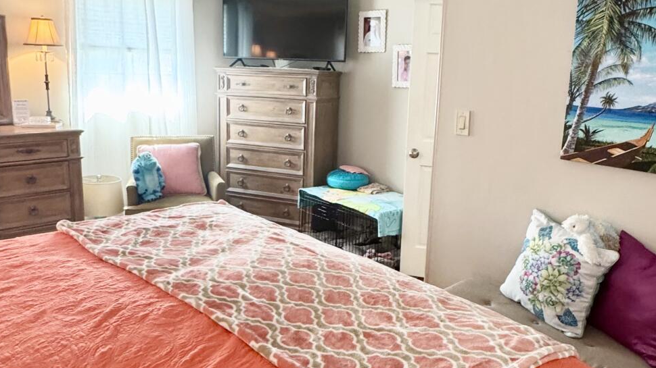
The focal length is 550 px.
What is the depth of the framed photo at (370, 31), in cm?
470.4
